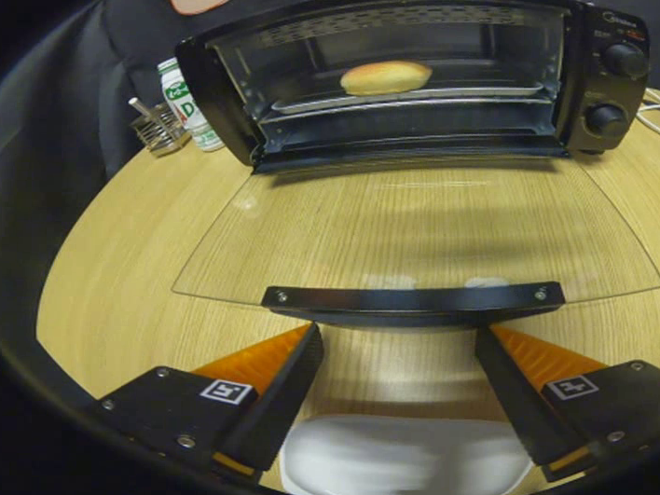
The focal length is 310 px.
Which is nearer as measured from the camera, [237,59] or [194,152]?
[237,59]

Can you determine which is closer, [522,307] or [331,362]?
[522,307]

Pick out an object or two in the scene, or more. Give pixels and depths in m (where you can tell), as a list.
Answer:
- small white bottle [186,104]: 0.332 m
- toaster oven [413,75]
- wooden table [101,280]
- little wire holder [158,128]

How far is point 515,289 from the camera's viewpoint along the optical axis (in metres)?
0.11

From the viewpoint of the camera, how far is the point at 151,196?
38.8 centimetres

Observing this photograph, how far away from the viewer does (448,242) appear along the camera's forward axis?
0.19 m

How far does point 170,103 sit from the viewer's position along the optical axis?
1.095 feet

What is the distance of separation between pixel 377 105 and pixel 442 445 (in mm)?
266

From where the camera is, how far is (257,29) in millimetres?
170

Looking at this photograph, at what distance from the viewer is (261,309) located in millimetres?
209

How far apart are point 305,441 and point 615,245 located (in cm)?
24.2

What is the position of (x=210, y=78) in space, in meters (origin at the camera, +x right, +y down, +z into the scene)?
(-0.110, -0.153, 0.204)

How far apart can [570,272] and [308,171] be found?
9.40 inches

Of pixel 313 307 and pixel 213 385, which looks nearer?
pixel 213 385

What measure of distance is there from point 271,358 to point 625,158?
1.062 ft

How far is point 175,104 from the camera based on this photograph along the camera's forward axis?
332 millimetres

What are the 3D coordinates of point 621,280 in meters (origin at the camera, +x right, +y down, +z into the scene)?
(0.176, 0.029, 0.124)

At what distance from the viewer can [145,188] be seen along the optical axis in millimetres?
416
